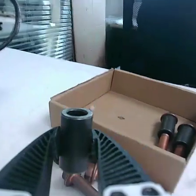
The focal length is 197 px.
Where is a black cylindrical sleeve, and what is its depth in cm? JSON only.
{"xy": [77, 119], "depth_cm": 11.2}
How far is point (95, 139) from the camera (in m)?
0.119
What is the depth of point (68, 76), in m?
0.487
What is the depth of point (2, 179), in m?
0.086
